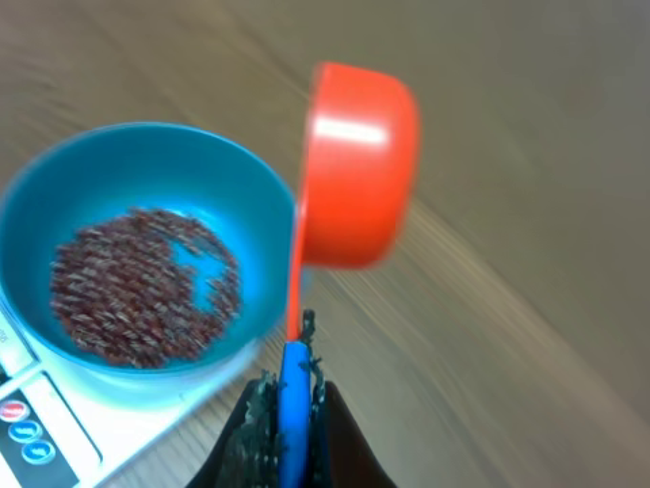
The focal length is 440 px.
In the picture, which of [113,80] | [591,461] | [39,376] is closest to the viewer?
[39,376]

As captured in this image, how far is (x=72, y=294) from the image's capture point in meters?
0.256

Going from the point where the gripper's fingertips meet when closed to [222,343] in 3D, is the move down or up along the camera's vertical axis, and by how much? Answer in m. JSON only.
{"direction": "down", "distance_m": 0.029}

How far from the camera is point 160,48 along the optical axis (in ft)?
1.608

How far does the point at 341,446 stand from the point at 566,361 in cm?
42.1

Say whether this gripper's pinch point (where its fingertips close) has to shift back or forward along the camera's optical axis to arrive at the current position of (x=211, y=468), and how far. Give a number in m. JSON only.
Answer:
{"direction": "back", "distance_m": 0.036}

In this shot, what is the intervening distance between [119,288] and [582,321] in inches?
15.76

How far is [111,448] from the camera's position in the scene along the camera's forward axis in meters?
0.248

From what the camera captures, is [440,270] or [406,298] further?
[440,270]

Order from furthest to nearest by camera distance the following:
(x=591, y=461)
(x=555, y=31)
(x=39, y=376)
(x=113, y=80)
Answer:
(x=113, y=80) → (x=591, y=461) → (x=555, y=31) → (x=39, y=376)

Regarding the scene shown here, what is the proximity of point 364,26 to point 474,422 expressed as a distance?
37.6 centimetres

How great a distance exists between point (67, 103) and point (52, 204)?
19.5cm

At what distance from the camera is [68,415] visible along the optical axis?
25.0cm

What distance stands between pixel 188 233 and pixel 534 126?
291 mm

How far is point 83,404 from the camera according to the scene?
0.255 meters

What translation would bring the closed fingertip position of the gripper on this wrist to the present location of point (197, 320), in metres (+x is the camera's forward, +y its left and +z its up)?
(0.188, 0.079, -0.015)

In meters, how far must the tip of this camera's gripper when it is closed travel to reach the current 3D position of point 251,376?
0.236

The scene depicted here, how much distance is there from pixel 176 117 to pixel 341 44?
0.191m

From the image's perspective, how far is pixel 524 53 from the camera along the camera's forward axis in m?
0.349

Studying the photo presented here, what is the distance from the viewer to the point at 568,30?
322 millimetres

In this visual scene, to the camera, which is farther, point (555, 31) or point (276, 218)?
point (555, 31)

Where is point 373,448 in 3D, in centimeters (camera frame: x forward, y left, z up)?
(31.7, -3.4, -14.6)

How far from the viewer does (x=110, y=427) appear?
25.2 cm

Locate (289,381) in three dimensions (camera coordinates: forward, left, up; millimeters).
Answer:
(81, 7, -25)

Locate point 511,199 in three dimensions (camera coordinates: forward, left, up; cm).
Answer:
(41.4, -17.2, 4.1)

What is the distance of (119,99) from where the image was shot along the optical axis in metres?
0.428

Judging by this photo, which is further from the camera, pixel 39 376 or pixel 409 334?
pixel 409 334
